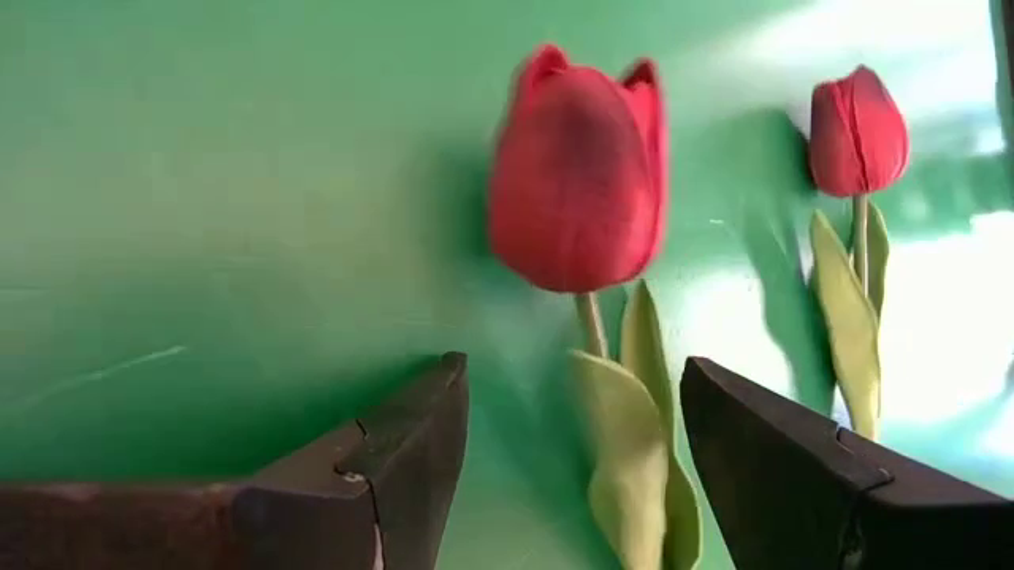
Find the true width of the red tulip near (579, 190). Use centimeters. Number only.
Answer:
3.3
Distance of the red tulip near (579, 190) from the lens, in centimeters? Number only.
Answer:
9.3
